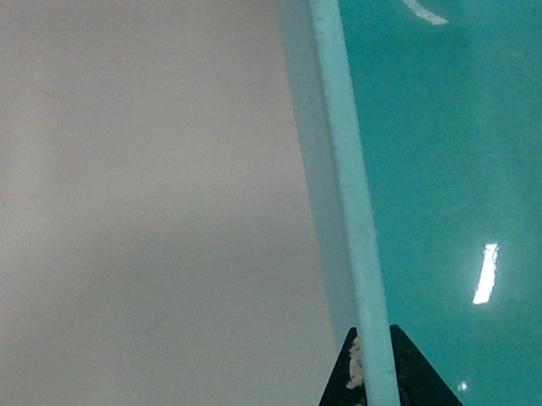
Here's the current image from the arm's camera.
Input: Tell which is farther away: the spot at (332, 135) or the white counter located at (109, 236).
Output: The white counter located at (109, 236) is further.
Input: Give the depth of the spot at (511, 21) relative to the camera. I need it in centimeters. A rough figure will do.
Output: The depth is 19cm.
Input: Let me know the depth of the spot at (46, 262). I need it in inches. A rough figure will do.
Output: I'd estimate 11in.
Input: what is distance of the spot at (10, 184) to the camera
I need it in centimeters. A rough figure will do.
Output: 31cm or so.
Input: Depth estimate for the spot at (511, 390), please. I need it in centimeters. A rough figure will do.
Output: I'd say 16cm.
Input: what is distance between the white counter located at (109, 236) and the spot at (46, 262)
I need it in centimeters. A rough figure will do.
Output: 4cm or so.
